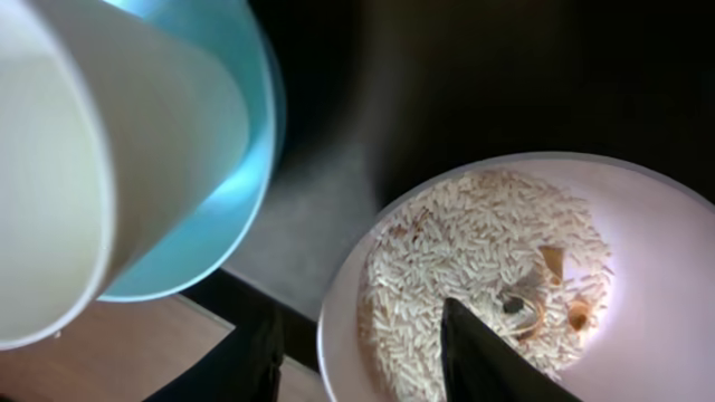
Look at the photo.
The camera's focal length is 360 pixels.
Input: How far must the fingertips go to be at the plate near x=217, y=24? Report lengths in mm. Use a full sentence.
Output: The straight-line distance between the gripper tips and the plate near x=217, y=24 is 115 mm.
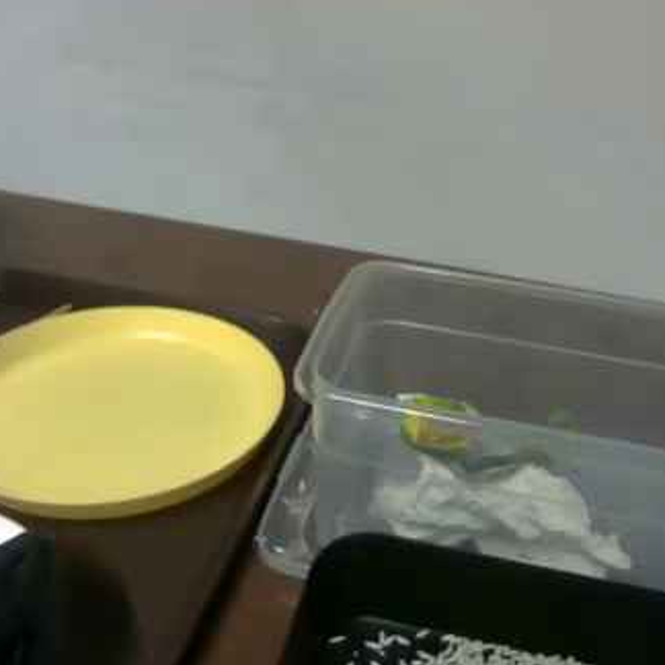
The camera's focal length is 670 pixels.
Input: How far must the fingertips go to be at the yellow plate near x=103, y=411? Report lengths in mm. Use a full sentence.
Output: The straight-line distance between the gripper tips and the yellow plate near x=103, y=411 is 324 mm.
